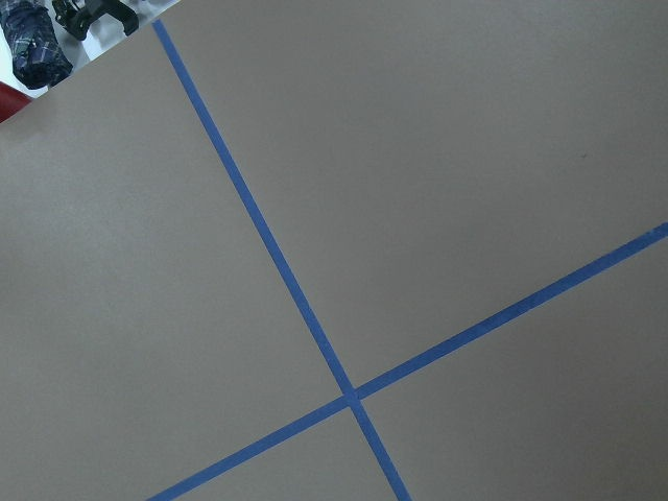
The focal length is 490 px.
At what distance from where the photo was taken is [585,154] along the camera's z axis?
0.384 metres

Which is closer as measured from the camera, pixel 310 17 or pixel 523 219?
pixel 523 219

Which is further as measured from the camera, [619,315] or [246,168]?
[246,168]

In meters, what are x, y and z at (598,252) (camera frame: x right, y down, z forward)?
(0.205, -0.001, 0.376)

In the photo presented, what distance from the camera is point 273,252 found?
16.67 inches

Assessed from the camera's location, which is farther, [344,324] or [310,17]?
[310,17]

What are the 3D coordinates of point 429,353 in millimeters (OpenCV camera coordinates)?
(77, 81, 392)

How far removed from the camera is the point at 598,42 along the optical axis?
0.389 metres

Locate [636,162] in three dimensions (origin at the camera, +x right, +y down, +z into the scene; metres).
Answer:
(0.234, -0.071, 0.376)

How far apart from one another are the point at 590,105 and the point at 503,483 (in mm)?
305

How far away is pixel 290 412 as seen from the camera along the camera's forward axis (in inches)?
16.08

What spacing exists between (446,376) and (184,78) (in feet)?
1.162

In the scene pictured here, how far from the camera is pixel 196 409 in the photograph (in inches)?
16.68

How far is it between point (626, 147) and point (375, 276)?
0.725ft

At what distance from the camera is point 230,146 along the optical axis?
1.442ft

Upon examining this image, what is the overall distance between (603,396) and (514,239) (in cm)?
13.5

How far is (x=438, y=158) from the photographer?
0.404 m

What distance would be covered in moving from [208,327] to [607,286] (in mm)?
329

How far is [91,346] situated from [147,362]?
0.059m

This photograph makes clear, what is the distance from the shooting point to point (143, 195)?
1.480 feet

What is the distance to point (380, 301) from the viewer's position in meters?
0.403
